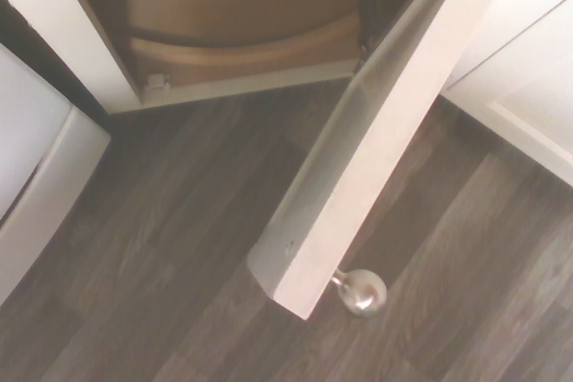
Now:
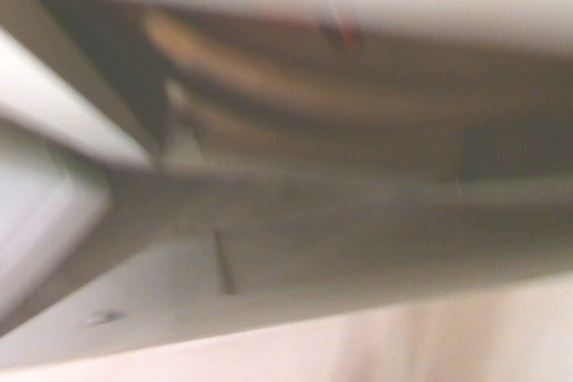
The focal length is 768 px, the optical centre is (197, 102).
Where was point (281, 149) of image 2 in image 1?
[231, 69]
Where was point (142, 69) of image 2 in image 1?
[111, 34]
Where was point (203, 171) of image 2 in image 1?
[180, 111]
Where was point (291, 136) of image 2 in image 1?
[234, 54]
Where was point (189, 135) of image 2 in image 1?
[160, 78]
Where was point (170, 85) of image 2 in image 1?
[135, 40]
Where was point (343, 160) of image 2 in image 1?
[279, 66]
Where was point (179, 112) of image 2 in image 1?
[147, 61]
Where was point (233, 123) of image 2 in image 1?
[188, 56]
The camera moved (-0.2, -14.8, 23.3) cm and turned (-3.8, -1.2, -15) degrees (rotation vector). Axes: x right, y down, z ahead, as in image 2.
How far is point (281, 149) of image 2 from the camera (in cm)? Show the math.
Same point in image 1: (231, 69)
Lens distortion: small
Without the rotation = (231, 69) rotated by (3.8, 1.2, 15) degrees = (261, 30)
Disparity in y = 30 - 149 = -119 px
Pixels from centre = 30 - 102 = -72 px
Depth = (focal length · move down - pixels from centre · move ahead) / disparity = (768 · (-14.8) - (-72) · 23.3) / (-119) = (-11366.4 - (-1677.6)) / (-119) = -9688.8 / (-119) = 81.4 cm
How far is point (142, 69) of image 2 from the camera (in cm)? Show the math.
Same point in image 1: (111, 34)
Lens distortion: small
Without the rotation = (111, 34) rotated by (3.8, 1.2, 15) degrees = (154, -35)
Disparity in y = -35 - 69 = -104 px
Pixels from centre = -35 - 102 = -137 px
Depth = (focal length · move down - pixels from centre · move ahead) / disparity = (768 · (-14.8) - (-137) · 23.3) / (-104) = (-11366.4 - (-3192.1)) / (-104) = -8174.3 / (-104) = 78.6 cm
